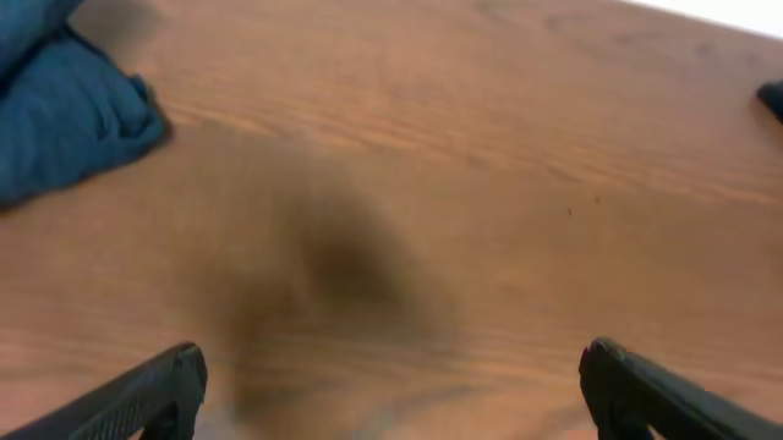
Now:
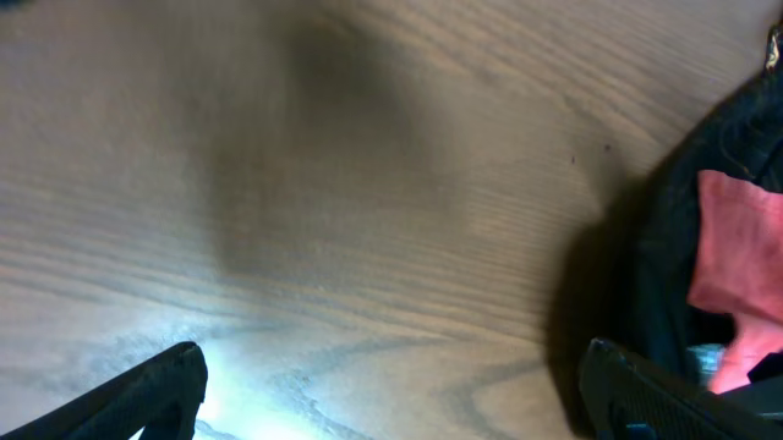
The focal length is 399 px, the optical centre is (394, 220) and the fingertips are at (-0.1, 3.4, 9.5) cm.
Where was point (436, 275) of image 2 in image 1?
[475, 323]
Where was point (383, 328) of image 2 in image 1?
[436, 378]
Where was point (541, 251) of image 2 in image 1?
[567, 290]
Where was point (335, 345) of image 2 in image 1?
[393, 399]
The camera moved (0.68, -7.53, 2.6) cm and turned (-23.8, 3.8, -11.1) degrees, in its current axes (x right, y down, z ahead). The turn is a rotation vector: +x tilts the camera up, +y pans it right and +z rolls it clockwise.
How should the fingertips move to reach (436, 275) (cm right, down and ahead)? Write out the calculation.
Same point in image 1: (475, 323)
Lens distortion: small
With the camera's turn undone = (475, 323) rotated by (23.8, -3.8, 11.1) degrees = (441, 166)
Disparity in y = 166 - 275 = -109 px
Pixels from centre = 166 - 220 = -54 px
Depth = (focal length * move down - pixels from centre * move ahead) / disparity = (399 * (-7.53) - (-54) * 2.6) / (-109) = (-3004.47 - (-140.4)) / (-109) = -2864.07 / (-109) = 26.3 cm
Right of the camera = (x - centre x) * depth / focal length = (436 - 394) * 26.3 / 399 = 2.8 cm
Down from the camera = (y - centre y) * depth / focal length = (275 - 220) * 26.3 / 399 = 3.6 cm
From the fingertips = (right, down, depth) - fingertips = (2.8, 3.6, 26.3) - (-0.1, 3.4, 9.5) = (2.9, 0.2, 16.8) cm
Between the fingers? no
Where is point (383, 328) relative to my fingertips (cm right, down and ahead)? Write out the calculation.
Same point in image 1: (436, 378)
Lens distortion: small
With the camera's turn undone = (436, 378) rotated by (23.8, -3.8, 11.1) degrees = (394, 208)
Disparity in y = 208 - 328 = -120 px
Pixels from centre = 208 - 220 = -12 px
Depth = (focal length * move down - pixels from centre * move ahead) / disparity = (399 * (-7.53) - (-12) * 2.6) / (-120) = (-3004.47 - (-31.2)) / (-120) = -2973.27 / (-120) = 24.8 cm
Right of the camera = (x - centre x) * depth / focal length = (383 - 394) * 24.8 / 399 = -0.7 cm
Down from the camera = (y - centre y) * depth / focal length = (328 - 220) * 24.8 / 399 = 6.7 cm
From the fingertips = (right, down, depth) - fingertips = (-0.7, 6.7, 24.8) - (-0.1, 3.4, 9.5) = (-0.6, 3.3, 15.3) cm
Between the fingers? no
